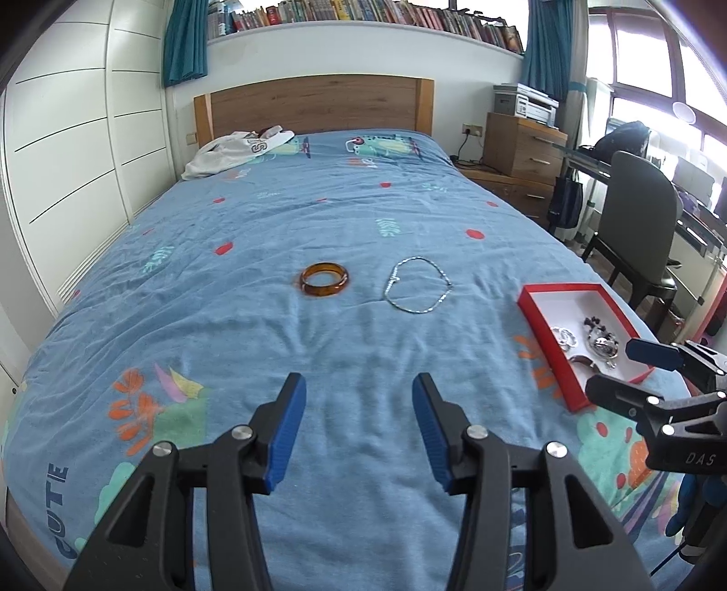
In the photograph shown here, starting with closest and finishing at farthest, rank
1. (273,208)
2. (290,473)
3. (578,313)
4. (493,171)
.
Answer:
(290,473), (578,313), (273,208), (493,171)

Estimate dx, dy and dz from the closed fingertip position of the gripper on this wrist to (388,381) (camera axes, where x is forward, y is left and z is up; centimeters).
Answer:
(17.2, -3.2, -5.0)

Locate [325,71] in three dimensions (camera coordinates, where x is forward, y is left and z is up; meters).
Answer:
(1.283, 0.214, 1.468)

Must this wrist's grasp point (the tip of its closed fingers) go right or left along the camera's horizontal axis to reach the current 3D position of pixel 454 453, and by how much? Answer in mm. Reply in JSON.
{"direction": "right", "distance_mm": 27}

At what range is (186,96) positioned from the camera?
47.64 inches

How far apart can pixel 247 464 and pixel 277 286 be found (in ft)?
1.231

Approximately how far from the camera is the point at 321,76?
1.283 m

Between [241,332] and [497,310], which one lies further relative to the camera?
[497,310]

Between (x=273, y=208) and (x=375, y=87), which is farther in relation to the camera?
(x=375, y=87)

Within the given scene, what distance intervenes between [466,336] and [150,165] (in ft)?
6.331

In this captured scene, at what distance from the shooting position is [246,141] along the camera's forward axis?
1.174m

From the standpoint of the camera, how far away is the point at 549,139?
1298 mm

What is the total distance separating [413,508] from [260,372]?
0.223m

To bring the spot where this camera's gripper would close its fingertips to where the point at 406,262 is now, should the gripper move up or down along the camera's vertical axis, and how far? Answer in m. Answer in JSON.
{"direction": "up", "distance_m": 0.112}

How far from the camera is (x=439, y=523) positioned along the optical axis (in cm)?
18.4

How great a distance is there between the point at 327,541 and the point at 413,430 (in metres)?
0.138

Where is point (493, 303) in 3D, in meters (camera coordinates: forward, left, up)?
(0.402, -0.209, 0.004)

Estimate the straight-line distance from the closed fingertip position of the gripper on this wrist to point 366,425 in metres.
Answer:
0.160

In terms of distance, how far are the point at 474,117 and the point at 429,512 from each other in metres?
2.206

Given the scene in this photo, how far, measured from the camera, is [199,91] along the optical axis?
1212 millimetres

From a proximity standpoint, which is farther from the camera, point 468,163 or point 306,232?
point 468,163

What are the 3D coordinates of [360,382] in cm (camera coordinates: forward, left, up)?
(30.4, 0.0, -8.5)

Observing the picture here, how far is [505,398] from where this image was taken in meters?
0.272

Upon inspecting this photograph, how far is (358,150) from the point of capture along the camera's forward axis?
123.2 centimetres

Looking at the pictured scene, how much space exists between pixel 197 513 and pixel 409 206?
0.758m

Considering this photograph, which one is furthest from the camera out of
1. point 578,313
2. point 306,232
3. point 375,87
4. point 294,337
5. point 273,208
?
point 375,87

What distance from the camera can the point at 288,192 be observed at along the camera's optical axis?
0.786 metres
